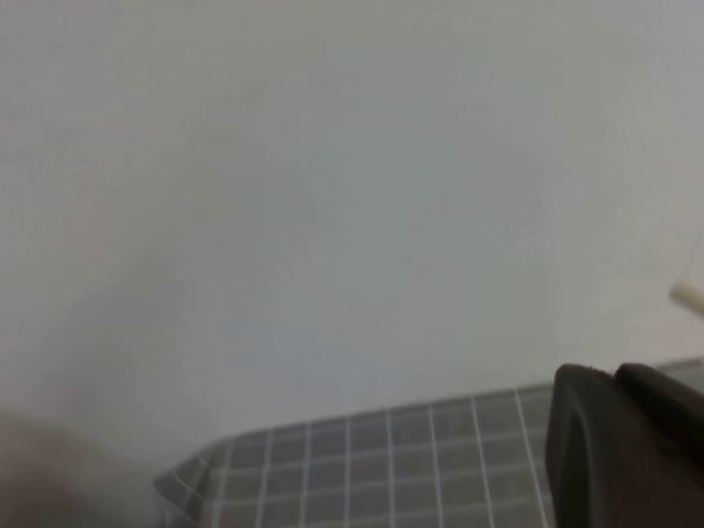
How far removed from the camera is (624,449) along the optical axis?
0.086 metres

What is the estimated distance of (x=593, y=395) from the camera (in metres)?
0.101

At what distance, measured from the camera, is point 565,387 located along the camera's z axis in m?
0.106

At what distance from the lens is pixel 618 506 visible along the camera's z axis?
0.073 metres

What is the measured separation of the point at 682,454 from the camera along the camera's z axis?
0.279 feet

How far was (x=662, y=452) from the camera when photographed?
86 mm

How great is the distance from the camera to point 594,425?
0.302 ft
